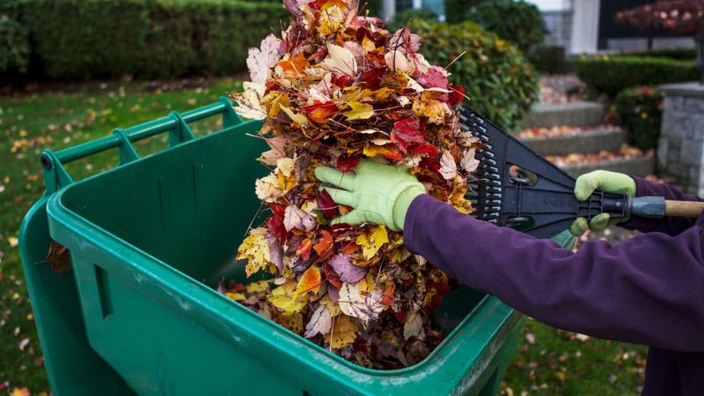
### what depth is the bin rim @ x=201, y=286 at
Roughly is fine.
4 ft

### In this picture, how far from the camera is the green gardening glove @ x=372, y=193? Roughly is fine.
4 ft

